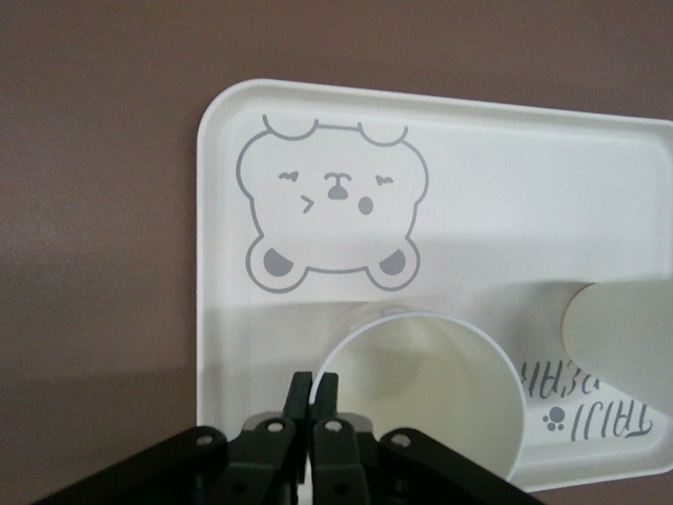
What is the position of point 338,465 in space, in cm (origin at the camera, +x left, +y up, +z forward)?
(0.0, -5.0, 9.7)

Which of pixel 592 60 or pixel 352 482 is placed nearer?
pixel 352 482

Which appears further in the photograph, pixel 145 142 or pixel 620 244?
pixel 620 244

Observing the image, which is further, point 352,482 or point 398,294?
point 398,294

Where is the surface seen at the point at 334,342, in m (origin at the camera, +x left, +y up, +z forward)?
(0.002, -0.037, 0.178)

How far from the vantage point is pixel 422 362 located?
0.21 m

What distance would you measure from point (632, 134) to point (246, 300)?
25.6 centimetres

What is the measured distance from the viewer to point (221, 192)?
0.653 ft

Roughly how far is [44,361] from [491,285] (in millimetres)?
231

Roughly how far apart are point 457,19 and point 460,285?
0.498ft

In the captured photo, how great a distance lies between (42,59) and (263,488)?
0.21 meters

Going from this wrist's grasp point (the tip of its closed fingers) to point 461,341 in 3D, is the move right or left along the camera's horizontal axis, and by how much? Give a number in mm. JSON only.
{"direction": "right", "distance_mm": 66}

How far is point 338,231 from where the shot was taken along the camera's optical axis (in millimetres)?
214

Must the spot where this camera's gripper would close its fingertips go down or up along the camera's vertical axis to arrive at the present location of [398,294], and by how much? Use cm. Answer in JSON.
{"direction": "up", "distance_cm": 4.2}

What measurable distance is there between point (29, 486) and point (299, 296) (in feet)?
0.49

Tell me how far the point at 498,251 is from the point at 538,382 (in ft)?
0.27

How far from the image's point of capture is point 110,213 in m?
0.19

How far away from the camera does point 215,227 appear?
19.8 centimetres

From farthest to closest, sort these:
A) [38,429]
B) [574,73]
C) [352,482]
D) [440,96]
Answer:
[574,73] > [440,96] > [38,429] > [352,482]

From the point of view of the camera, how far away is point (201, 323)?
0.19 meters

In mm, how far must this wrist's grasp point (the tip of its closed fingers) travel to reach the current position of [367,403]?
58

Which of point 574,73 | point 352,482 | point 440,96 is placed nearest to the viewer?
point 352,482

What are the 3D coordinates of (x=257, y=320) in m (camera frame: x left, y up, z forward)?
(0.041, -0.032, 0.204)

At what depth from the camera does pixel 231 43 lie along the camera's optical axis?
0.20 metres

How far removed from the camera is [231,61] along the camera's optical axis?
0.20 metres

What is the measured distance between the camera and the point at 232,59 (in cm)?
20.3

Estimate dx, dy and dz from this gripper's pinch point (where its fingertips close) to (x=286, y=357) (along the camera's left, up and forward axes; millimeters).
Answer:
(17, 11, 43)
